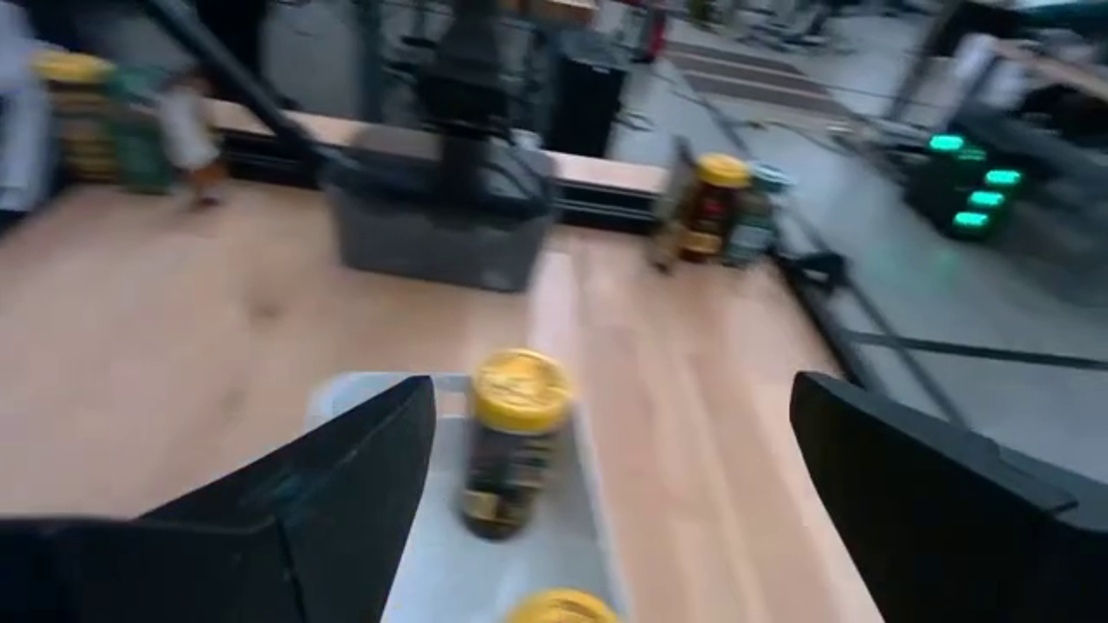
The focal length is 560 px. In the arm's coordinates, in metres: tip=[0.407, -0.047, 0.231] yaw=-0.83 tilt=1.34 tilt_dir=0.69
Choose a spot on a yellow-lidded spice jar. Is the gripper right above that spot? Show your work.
Yellow-lidded spice jar: at (521, 381)
Where the gripper would land: below the image
Error right in the image ≈ -0.003 m
Error up in the image ≈ 0.127 m
Image right, in the arm's axes = (cos(yaw), sin(yaw)) = (cos(-0.83), sin(-0.83)) = (0.675, -0.738)
Image up, in the arm's axes = (-sin(yaw), cos(yaw)) = (0.738, 0.675)
Move = error right × image right + error up × image up = -0.003 × (0.675, -0.738) + 0.127 × (0.738, 0.675) = (0.092, 0.088) m
Goal = tip + move = (0.407, -0.047) + (0.092, 0.088) = (0.499, 0.041) m
Length of the move = √(0.092² + 0.088²) = 0.127 m
Lined up (within 0.02 m)? 0.127 ≥ 0.02, so no
